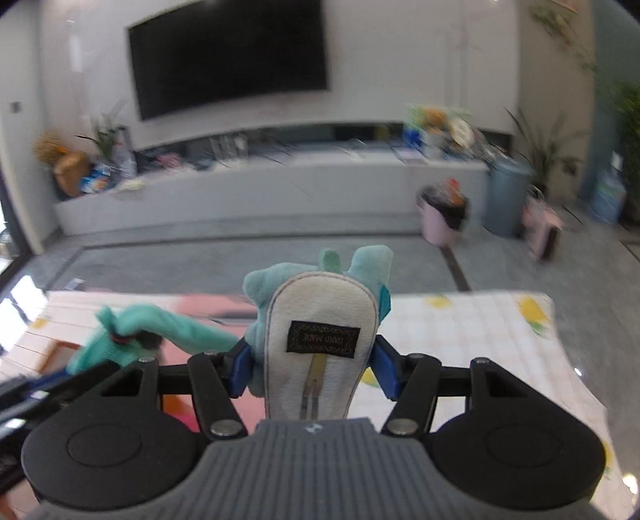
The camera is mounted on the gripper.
Give me the range from the camera to pixel 400,279.
Maybe 114.6 centimeters.
For this image, determine the depth of pixel 219,395.
Approximately 6.9 centimeters.
Say the depth of pixel 537,232.
Its depth is about 116.3 centimeters.
Find the distance between pixel 321,224 and the camera.
Roughly 152.1 centimeters from the viewpoint.
Compute the depth of pixel 165,78 in camera coordinates.
Its depth is about 125.9 centimeters.
Depth comparison between pixel 274,344 and pixel 197,103: which is farther?
Looks like pixel 197,103.
